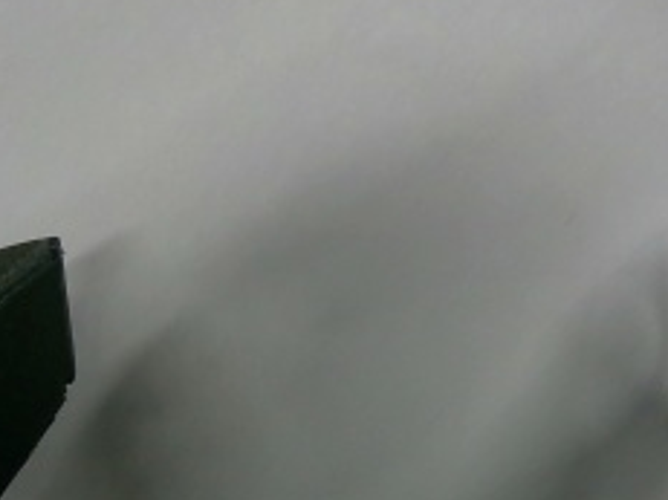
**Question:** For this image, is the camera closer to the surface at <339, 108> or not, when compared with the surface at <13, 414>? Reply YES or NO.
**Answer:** NO.

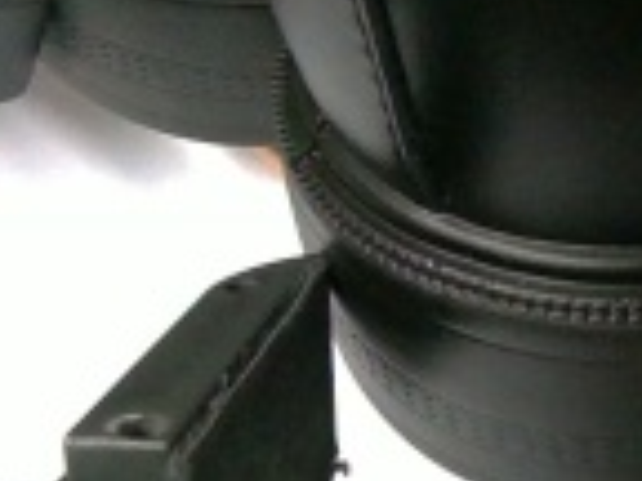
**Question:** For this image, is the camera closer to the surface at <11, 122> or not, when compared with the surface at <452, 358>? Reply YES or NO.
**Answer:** NO.

